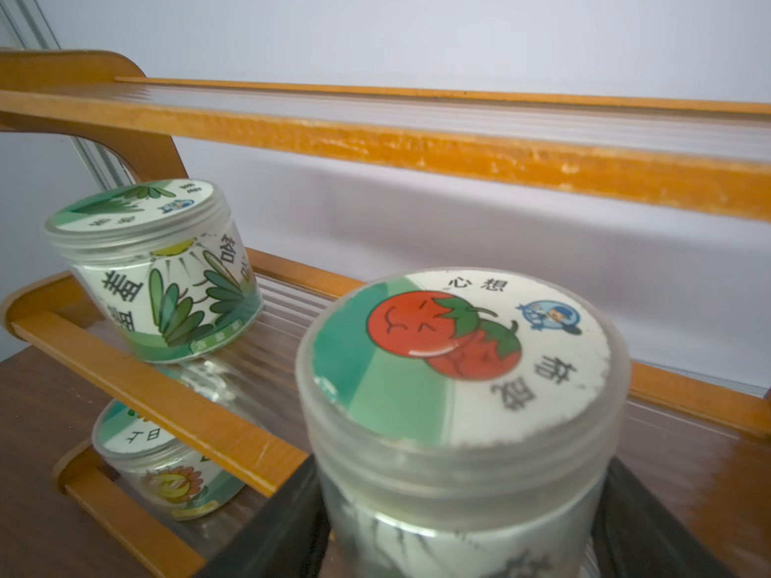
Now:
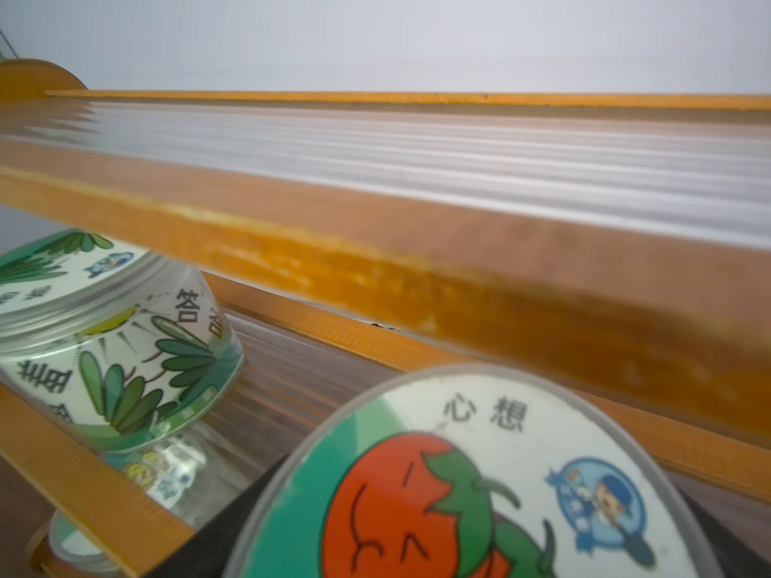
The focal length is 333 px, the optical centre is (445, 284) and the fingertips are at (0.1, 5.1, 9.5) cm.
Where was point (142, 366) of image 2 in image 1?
[192, 288]
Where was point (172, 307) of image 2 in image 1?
[218, 246]
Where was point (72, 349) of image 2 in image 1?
[146, 265]
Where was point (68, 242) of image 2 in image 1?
[138, 191]
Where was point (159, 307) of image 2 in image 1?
[209, 244]
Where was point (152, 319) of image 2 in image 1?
[203, 252]
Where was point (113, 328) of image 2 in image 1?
[176, 253]
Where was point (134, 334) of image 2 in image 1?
[190, 262]
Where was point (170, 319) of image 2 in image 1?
[216, 256]
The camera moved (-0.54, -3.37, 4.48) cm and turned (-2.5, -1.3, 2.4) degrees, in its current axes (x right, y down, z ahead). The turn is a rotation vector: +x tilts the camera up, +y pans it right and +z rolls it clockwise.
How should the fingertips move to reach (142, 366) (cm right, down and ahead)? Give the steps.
Match in image 1: (192, 288)
Lens distortion: small
Without the rotation = (192, 288) rotated by (2.5, 1.3, -2.4) degrees = (204, 284)
Parallax in y = 284 - 366 = -82 px
Pixels from centre = 284 - 284 = 0 px
Depth = (focal length * move down - pixels from centre * move ahead) / parallax = (333 * (-3.37) - 0 * 4.48) / (-82) = (-1122.21 - 0) / (-82) = -1122.21 / (-82) = 13.7 cm
Right of the camera: about -12.6 cm
Down from the camera: about 3.2 cm
Offset = (right, down, depth) - fingertips = (-12.6, 3.2, 13.7) - (0.1, 5.1, 9.5) = (-12.7, -1.9, 4.2) cm
Would closing now pinch that exact spot? no
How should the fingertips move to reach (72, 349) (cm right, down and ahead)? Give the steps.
Match in image 1: (146, 265)
Lens distortion: small
Without the rotation = (146, 265) rotated by (2.5, 1.3, -2.4) degrees = (158, 263)
Parallax in x = 158 - 72 = 86 px
Pixels from centre = 158 - 445 = -287 px
Depth = (focal length * move right - pixels from centre * move ahead) / parallax = (333 * (-0.54) - (-287) * 4.48) / 86 = (-179.82 - (-1285.76)) / 86 = 1105.94 / 86 = 12.9 cm
Right of the camera: about -14.6 cm
Down from the camera: about 2.4 cm
Offset = (right, down, depth) - fingertips = (-14.6, 2.4, 12.9) - (0.1, 5.1, 9.5) = (-14.7, -2.7, 3.4) cm
Would closing now pinch that exact spot? no
